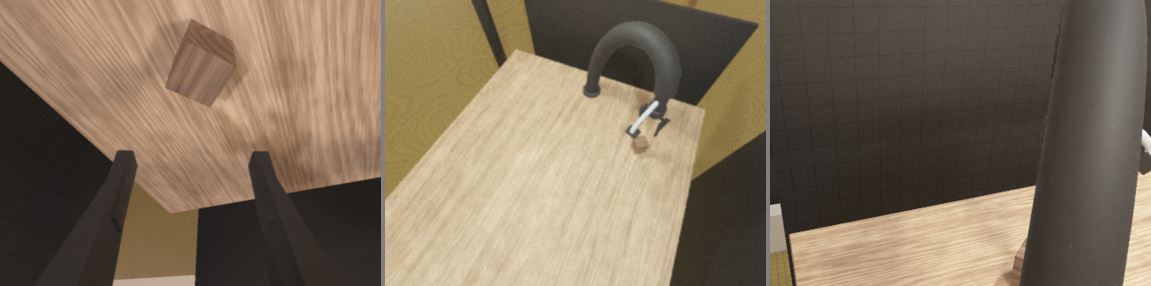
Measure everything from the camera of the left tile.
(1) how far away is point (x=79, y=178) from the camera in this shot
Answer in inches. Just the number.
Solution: 25
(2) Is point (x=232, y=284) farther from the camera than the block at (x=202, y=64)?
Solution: yes
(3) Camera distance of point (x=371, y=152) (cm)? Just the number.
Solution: 33
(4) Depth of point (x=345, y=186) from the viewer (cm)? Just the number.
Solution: 55
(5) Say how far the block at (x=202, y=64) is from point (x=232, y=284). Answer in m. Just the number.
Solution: 0.54
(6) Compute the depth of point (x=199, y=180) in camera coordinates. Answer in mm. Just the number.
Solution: 417
